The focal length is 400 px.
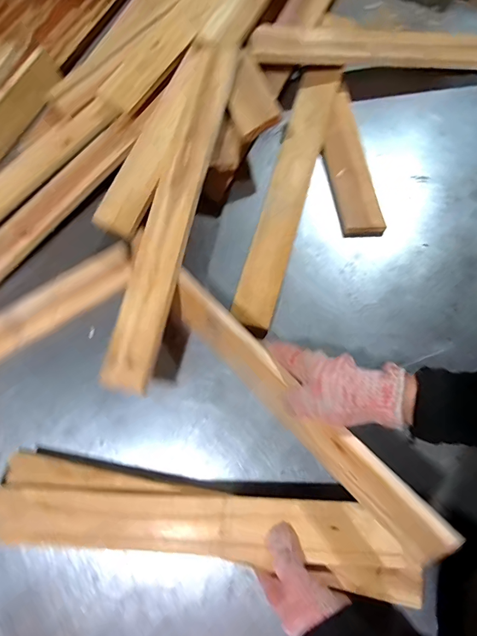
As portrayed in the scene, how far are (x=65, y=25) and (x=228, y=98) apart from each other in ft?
1.351

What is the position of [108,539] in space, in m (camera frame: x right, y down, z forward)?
(-0.144, 0.245, 0.438)

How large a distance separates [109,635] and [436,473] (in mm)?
442

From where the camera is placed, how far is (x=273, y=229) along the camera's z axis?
577 mm

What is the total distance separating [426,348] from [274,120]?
1.238 feet

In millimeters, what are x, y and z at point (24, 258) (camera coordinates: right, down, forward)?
(-309, -87, 573)

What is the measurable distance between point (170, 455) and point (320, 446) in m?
0.213

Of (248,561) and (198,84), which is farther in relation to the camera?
(198,84)

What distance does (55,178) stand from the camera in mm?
592

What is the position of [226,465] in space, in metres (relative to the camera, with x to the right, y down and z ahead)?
(-0.016, 0.192, 0.517)

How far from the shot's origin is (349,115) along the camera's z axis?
24.87 inches

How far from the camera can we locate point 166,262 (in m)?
0.498

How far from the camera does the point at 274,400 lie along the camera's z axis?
437 millimetres

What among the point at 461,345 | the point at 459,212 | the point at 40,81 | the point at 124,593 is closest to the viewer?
the point at 124,593

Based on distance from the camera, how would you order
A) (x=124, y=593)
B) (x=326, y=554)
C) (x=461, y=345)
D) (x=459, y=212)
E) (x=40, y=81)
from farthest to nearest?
(x=40, y=81) > (x=459, y=212) > (x=461, y=345) > (x=124, y=593) > (x=326, y=554)

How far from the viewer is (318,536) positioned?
1.396 ft

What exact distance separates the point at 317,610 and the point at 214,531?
0.412 ft

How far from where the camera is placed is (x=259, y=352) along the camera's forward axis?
0.434 metres

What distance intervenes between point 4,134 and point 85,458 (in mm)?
551

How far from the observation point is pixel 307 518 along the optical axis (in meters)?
0.429

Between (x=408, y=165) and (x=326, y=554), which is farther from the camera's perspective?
(x=408, y=165)

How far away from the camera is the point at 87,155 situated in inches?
23.48

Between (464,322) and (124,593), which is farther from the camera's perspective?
(464,322)
